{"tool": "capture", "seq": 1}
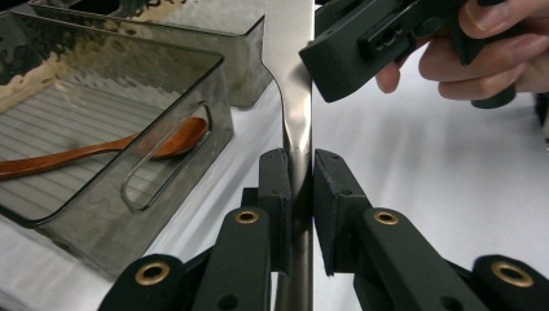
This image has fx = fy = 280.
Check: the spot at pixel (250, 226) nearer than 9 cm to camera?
Yes.
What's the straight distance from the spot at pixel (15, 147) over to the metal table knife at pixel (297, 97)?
Roughly 29.0 cm.
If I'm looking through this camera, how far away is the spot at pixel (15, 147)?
Roughly 25.5 cm.
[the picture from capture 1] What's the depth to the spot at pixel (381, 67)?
Roughly 10.9 cm.
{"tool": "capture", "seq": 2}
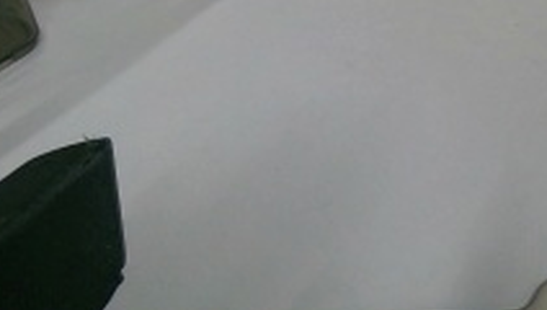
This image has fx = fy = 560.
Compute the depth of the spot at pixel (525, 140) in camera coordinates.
Roughly 17.2 cm.
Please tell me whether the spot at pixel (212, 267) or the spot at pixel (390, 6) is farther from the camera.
The spot at pixel (390, 6).
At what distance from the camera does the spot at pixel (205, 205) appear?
Roughly 16.0 cm.
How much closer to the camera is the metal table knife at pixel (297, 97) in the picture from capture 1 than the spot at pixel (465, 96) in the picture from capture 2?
8.7 cm.
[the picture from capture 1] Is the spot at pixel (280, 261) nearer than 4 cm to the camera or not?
No.
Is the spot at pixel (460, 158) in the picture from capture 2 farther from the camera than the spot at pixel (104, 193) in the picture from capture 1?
Yes.
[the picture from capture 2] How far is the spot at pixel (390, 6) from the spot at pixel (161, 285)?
Roughly 13.5 cm.
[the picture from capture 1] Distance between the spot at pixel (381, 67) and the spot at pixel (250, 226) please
Roughly 8.2 cm.
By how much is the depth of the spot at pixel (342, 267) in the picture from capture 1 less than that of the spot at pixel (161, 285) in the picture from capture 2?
6.8 cm.
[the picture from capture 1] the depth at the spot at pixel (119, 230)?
Roughly 15.7 cm.
